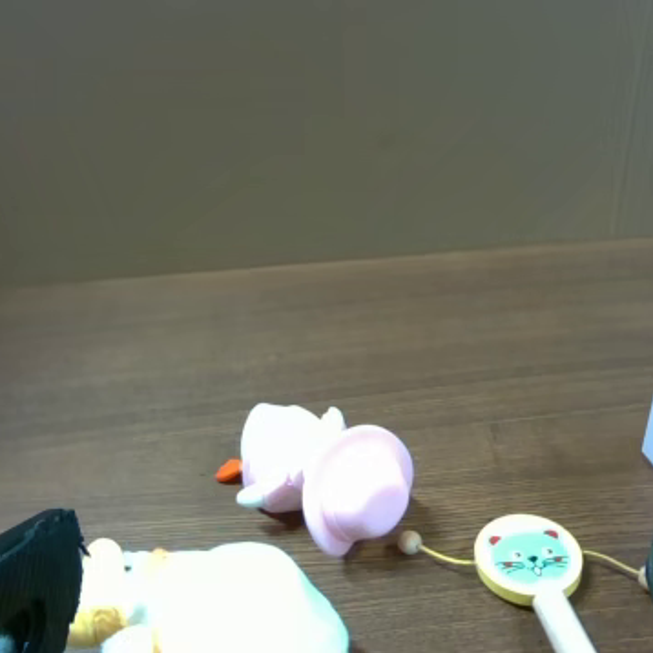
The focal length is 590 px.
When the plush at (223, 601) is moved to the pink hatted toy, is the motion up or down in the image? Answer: up
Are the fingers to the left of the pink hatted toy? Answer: nope
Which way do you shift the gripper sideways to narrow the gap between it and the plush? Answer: left
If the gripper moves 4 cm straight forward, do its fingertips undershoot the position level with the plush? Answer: yep
